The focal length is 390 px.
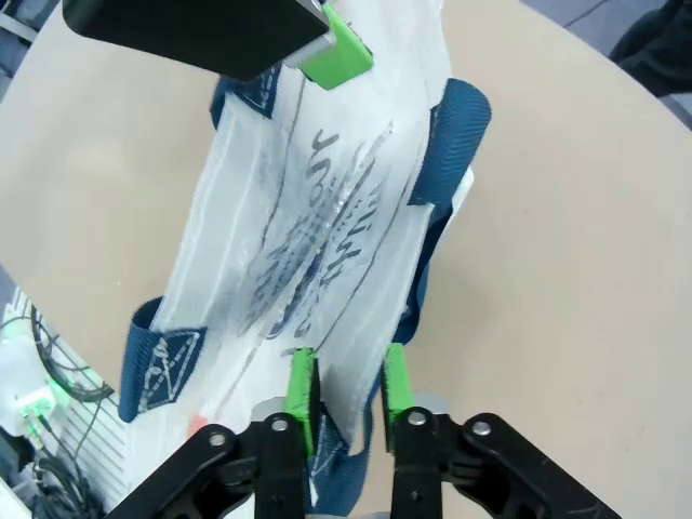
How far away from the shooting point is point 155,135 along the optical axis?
370 mm

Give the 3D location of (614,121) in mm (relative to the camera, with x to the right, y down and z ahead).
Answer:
(247, -135, 281)

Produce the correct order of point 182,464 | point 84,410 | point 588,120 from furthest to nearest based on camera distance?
point 84,410 > point 588,120 > point 182,464

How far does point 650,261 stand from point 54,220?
658 millimetres

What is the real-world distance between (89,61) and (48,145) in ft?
0.405

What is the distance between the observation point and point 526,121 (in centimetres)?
29.5

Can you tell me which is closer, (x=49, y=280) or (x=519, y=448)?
(x=519, y=448)

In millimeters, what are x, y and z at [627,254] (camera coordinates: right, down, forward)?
(257, -12, 291)

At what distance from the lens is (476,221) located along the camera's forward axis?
12.05 inches

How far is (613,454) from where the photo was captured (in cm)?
30.0

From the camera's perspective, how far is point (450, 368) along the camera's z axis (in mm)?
311

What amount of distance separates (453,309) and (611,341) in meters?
0.161

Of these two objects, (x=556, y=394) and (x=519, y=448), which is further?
(x=556, y=394)

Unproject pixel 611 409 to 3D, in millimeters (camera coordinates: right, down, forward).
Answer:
(258, 138, 300)

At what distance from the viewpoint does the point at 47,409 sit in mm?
535

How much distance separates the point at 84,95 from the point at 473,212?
1.554ft

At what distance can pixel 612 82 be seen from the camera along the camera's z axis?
0.277 metres

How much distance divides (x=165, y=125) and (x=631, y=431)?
58.7cm

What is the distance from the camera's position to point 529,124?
0.295m

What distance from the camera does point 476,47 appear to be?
0.297m

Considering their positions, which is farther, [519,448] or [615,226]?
[615,226]

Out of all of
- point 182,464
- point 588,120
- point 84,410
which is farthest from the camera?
point 84,410

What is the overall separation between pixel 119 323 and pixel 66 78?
0.343 metres
